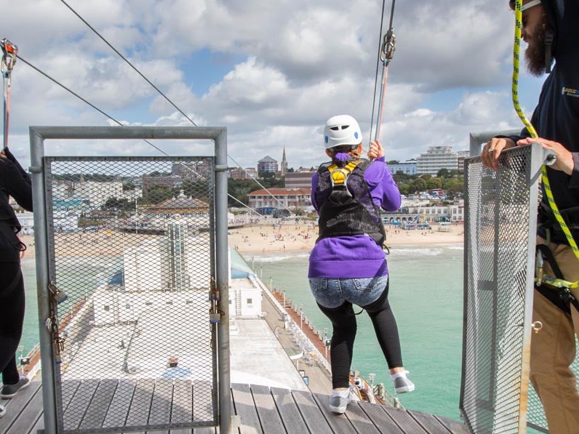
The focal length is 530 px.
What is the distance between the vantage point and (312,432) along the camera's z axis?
268 cm

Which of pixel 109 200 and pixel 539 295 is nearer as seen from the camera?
pixel 539 295

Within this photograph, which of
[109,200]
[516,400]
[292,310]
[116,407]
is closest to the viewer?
[516,400]

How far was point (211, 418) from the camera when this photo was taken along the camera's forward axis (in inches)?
108

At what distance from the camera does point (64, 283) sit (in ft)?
7.92

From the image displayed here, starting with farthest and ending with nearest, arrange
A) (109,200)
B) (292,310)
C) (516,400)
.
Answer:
(292,310), (109,200), (516,400)

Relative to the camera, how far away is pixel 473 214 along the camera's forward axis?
7.83ft

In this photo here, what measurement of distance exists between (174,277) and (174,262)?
0.39 ft

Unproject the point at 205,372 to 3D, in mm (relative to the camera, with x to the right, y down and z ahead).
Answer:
(-439, 812, 2790)

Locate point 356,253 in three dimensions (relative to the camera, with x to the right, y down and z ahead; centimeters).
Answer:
(33, 18, 262)

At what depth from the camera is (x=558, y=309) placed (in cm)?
189

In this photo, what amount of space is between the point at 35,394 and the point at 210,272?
157 centimetres

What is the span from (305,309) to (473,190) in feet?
132

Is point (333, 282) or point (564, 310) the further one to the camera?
point (333, 282)

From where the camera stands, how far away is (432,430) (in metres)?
2.69

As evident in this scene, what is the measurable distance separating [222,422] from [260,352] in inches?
928

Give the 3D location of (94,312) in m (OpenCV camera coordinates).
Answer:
(-1.00, 0.49, 2.72)

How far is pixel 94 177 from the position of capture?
7.62ft

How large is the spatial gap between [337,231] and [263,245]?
7683cm

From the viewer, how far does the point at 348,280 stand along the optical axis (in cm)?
262

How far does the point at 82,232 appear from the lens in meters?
2.39

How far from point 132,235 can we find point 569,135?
1.82 m
